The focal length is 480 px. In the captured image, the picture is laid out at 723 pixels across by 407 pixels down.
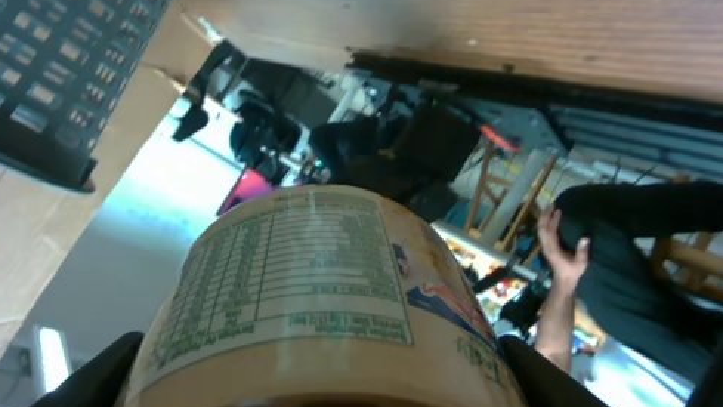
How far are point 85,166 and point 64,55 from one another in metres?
0.118

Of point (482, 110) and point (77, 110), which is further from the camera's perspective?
point (77, 110)

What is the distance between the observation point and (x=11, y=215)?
2.807 feet

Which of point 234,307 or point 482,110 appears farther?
point 482,110

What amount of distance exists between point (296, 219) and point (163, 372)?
34 millimetres

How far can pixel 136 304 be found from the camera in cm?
411.2

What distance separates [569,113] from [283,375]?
1.119 ft

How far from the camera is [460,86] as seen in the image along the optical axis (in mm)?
408

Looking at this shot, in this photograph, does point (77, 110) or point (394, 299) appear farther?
point (77, 110)

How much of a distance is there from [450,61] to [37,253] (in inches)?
35.87

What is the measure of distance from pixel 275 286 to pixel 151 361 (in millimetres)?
21

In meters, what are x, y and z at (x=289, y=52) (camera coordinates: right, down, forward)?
(-0.105, -0.217, 0.676)

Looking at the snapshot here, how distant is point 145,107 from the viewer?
96.7 centimetres

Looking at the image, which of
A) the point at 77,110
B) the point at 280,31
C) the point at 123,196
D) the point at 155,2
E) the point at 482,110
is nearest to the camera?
the point at 482,110

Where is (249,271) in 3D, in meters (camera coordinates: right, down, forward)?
(-0.019, 0.011, 0.079)

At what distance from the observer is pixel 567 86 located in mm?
340

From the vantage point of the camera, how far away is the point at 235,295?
7.5 cm

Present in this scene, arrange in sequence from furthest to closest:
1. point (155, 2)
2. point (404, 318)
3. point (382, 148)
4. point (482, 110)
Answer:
point (155, 2)
point (382, 148)
point (482, 110)
point (404, 318)

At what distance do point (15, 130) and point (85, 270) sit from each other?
380.1 cm

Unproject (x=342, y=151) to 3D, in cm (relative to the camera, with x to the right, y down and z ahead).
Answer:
(-1.8, -4.7, 43.3)

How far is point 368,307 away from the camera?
7.2 centimetres

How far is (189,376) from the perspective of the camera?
6.4 cm

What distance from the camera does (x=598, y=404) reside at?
7.0cm
